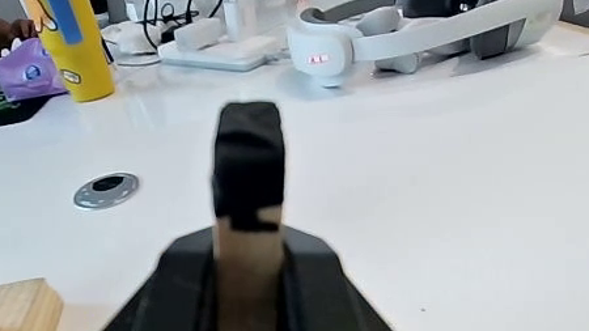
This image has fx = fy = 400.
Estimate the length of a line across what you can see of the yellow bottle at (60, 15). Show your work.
True span: about 7.8 cm
Edge pixels: (36, 25), (89, 4)
Apparent span = sqrt((89 - 36)^2 + (25 - 4)^2) = 57 px
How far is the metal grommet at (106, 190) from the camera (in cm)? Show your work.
True span: about 5.5 cm
Edge pixels: (73, 201), (137, 182)
Apparent span = sqrt((137 - 73)^2 + (201 - 182)^2) = 67 px
Distance from the camera = focal length * true span / apparent span = 400 * 5.5 / 67 = 32.8 cm
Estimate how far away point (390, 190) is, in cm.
27.9
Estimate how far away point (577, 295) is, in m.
0.186
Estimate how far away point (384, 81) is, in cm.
45.2
